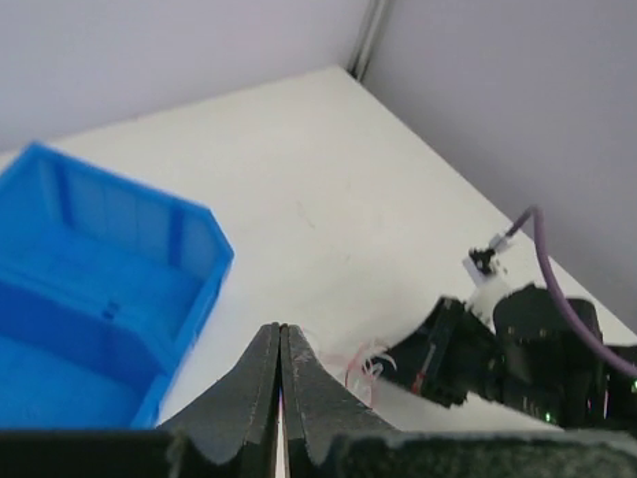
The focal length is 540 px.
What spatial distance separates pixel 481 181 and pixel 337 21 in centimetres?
35.7

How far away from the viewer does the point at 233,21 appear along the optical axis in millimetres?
775

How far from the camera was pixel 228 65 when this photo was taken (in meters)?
0.826

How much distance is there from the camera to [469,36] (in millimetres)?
847

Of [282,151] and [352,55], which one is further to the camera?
[352,55]

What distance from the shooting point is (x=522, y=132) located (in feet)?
2.737

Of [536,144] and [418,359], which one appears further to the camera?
[536,144]

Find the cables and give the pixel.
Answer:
(365,369)

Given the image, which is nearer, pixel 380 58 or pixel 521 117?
pixel 521 117

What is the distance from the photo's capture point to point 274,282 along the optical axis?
65.0cm

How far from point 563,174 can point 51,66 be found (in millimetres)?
708

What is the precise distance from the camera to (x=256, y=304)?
62.3cm

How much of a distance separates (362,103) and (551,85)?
298 mm

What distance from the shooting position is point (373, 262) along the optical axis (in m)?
0.711

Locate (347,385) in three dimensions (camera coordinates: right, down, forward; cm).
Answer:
(3.1, 16.1, 58.6)

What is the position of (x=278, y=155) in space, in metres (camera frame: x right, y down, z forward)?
(-0.059, -0.122, 0.801)

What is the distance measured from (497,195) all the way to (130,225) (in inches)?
23.43

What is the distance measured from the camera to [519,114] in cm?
82.9
